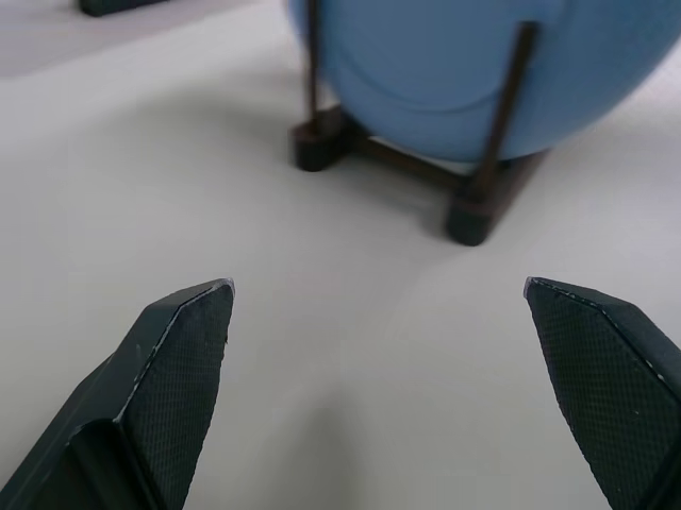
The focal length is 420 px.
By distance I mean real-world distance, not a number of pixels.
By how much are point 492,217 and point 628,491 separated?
0.14 m

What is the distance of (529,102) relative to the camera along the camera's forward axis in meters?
0.17

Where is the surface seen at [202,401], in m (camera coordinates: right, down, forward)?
(-0.026, 0.028, 0.080)

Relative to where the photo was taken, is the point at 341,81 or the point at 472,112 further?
the point at 341,81

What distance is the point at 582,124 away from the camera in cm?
18.3

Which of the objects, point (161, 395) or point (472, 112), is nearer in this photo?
point (161, 395)

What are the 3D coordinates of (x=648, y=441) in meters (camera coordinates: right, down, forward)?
(0.046, 0.028, 0.062)

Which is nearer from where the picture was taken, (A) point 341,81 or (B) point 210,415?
(B) point 210,415

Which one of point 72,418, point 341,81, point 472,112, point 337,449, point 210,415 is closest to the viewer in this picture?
point 72,418

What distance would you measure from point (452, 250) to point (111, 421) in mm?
176

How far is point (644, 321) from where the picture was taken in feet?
0.23

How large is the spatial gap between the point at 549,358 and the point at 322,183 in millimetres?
173

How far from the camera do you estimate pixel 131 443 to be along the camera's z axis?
0.06 meters

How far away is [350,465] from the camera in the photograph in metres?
0.13

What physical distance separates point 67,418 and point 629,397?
0.08 m

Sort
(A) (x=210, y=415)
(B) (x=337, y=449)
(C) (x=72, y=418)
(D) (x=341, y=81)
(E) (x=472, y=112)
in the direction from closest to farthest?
1. (C) (x=72, y=418)
2. (A) (x=210, y=415)
3. (B) (x=337, y=449)
4. (E) (x=472, y=112)
5. (D) (x=341, y=81)

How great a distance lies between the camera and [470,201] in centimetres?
20.1

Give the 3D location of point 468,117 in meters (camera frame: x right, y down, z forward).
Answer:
(0.057, -0.063, 0.189)

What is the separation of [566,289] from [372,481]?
0.08 metres

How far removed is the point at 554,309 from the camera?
0.09 metres

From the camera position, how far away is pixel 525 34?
0.492 ft

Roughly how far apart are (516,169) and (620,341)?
172 mm

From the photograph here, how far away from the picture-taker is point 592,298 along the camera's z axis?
0.08 meters
